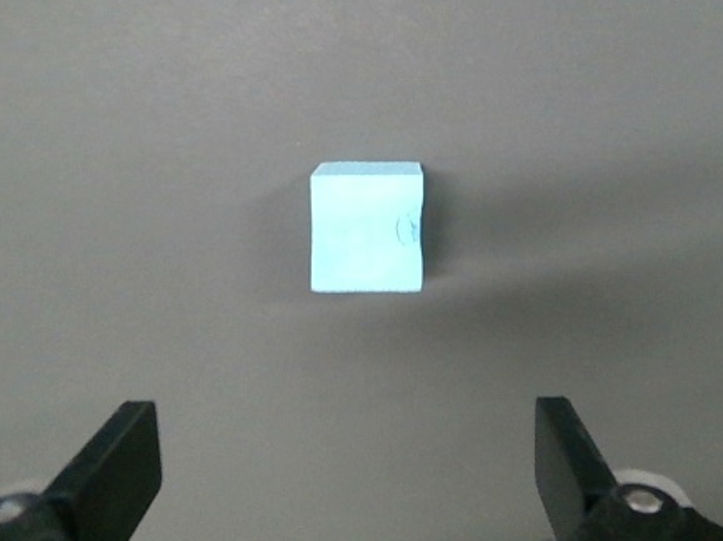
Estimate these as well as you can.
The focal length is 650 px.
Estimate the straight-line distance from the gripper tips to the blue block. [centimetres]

~17.2 centimeters

